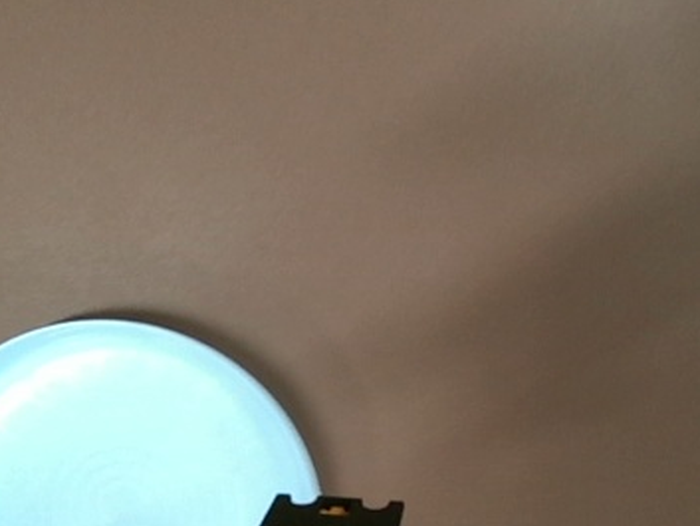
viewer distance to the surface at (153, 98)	0.34m
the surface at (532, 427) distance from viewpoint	0.35m
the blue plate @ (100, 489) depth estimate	0.35m
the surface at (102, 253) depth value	0.34m
